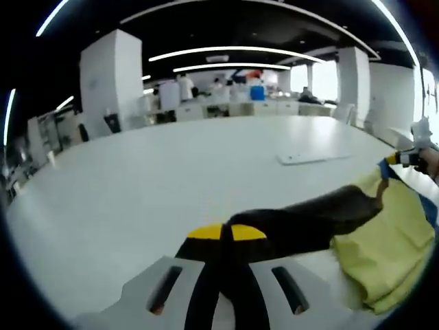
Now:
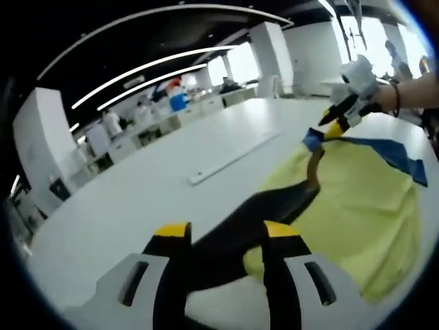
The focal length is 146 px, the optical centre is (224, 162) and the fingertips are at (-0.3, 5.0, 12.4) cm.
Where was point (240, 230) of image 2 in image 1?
[332, 209]
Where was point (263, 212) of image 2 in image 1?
[350, 203]
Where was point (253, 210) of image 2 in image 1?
[347, 197]
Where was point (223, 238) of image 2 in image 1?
[318, 210]
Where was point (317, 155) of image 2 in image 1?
[383, 184]
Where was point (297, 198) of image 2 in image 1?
[370, 206]
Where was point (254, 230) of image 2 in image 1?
[344, 214]
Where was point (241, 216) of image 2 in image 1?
[336, 198]
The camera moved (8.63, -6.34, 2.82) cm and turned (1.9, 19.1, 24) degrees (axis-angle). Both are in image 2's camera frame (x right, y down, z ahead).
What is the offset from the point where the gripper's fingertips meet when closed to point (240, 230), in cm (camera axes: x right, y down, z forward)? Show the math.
In image 1: (332, 209)
Lens distortion: too large to triangulate
Depth: about 15.8 cm
Right of the camera: about 1.9 cm
Down from the camera: about 8.0 cm
From the fingertips = (right, down, depth) - fingertips = (1.9, 8.0, 15.8) - (-0.3, 5.0, 12.4) = (2.2, 3.0, 3.4) cm
Between the fingers? no
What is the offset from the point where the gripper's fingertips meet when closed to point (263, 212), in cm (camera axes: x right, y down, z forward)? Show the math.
In image 1: (350, 203)
Lens distortion: too large to triangulate
Depth: about 17.0 cm
Right of the camera: about 4.9 cm
Down from the camera: about 6.2 cm
From the fingertips = (right, down, depth) - fingertips = (4.9, 6.2, 17.0) - (-0.3, 5.0, 12.4) = (5.2, 1.2, 4.6) cm
Between the fingers? no
